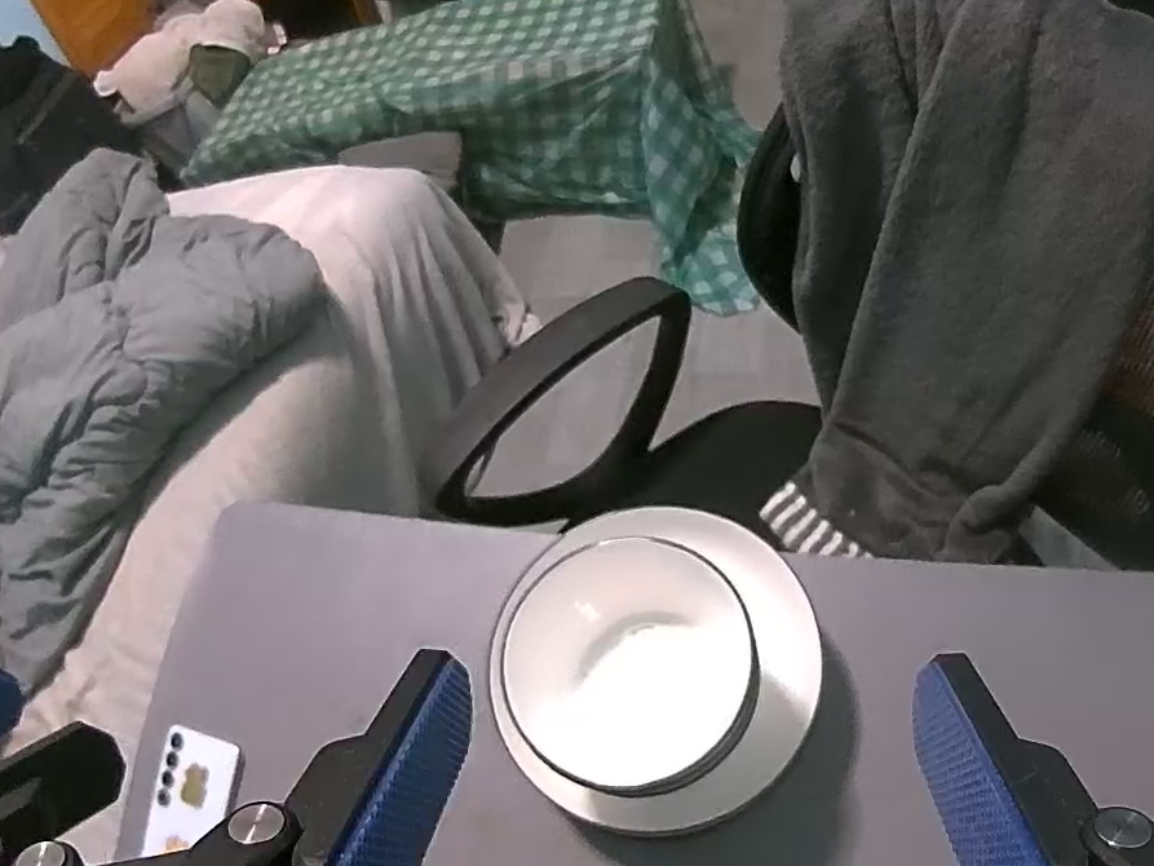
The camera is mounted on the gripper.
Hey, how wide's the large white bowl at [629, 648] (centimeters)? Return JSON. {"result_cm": 10.5}
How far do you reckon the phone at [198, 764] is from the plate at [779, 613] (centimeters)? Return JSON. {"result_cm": 38.7}
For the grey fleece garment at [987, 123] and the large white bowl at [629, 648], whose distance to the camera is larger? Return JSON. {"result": "grey fleece garment"}
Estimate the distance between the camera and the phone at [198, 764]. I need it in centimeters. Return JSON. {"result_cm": 42.4}
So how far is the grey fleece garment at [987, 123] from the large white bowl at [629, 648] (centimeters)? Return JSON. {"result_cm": 35.8}
